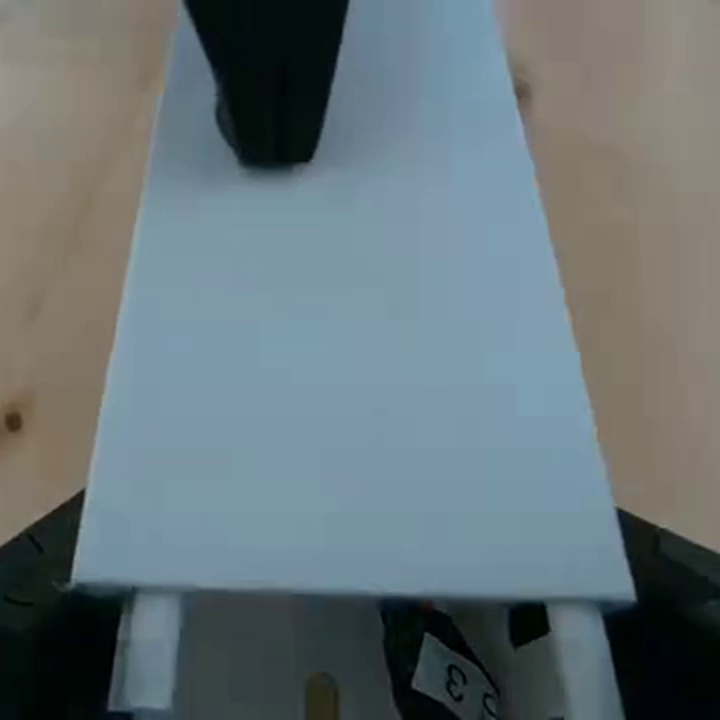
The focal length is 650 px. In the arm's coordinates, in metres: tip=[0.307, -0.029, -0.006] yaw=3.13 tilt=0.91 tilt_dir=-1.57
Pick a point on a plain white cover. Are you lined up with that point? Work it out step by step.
Plain white cover: pixel (347, 443)
Where the gripper would land if it went straight down: (325, 478)
Gap right in the picture ≈ 0.000 m
Gap up in the picture ≈ -0.011 m, ignoring height (the point only appears above the landing spot because of the viewpoint)
Picture right, in the arm's axes = (cos(yaw), sin(yaw)) = (cos(3.13), sin(3.13)) = (-1.000, 0.012)
Picture up, in the arm's axes = (-sin(yaw), cos(yaw)) = (-0.012, -1.000)
Move = gap right * picture right + gap up * picture up = 0.000 * (-1.000, 0.012) + (-0.011) * (-0.012, -1.000) = (0.000, 0.011) m
New position = tip + move = (0.307, -0.029) + (0.000, 0.011) = (0.307, -0.018) m
Distance to move = sqrt(0.000^2 + 0.011^2) = 0.011 m
Lined up (within 0.02 m)? 0.011 < 0.02, so yes
